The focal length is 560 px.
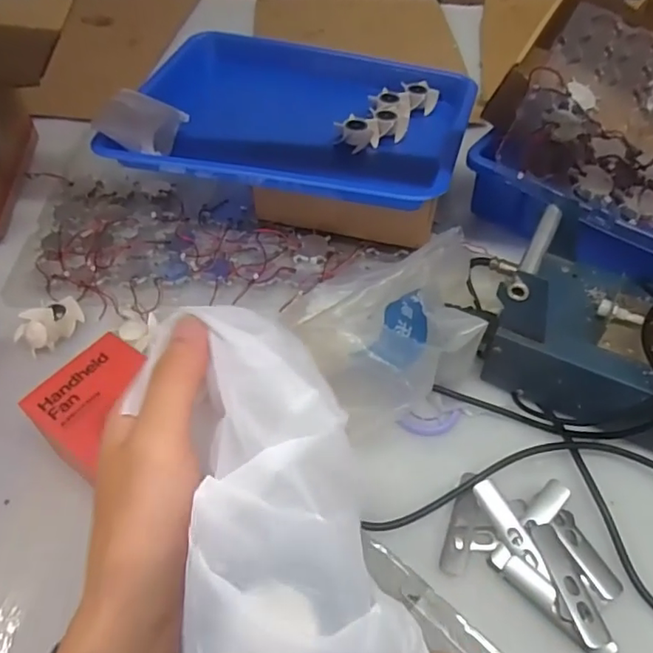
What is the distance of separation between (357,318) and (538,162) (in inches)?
8.12

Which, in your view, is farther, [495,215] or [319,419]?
[495,215]

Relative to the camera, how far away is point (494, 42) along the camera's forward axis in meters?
0.846

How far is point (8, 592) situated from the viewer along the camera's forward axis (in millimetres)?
389

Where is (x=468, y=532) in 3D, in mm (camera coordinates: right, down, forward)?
(102, 148, 401)

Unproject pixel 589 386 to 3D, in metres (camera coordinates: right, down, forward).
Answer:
(0.200, 0.046, 0.424)

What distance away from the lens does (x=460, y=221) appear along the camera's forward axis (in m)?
0.620

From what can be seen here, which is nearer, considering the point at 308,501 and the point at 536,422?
the point at 308,501

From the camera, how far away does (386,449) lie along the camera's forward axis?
1.448 ft

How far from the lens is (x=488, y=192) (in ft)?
1.921

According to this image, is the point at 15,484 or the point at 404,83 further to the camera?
the point at 404,83

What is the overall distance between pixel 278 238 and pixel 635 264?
0.331 metres

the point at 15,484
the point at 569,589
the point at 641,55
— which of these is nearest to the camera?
the point at 569,589

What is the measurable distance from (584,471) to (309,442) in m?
0.307

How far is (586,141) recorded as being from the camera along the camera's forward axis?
1.596 feet

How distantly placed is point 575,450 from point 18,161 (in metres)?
0.677

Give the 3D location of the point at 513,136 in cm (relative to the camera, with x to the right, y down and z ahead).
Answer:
(16.3, -16.7, 48.7)

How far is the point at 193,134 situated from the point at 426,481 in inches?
15.90

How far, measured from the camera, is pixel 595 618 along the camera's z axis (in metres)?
0.356

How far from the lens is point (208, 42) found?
636 mm

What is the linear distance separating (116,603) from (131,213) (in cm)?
49.1

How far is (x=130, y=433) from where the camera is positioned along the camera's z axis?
0.720ft

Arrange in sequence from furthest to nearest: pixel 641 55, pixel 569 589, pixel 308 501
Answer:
pixel 641 55 > pixel 569 589 > pixel 308 501
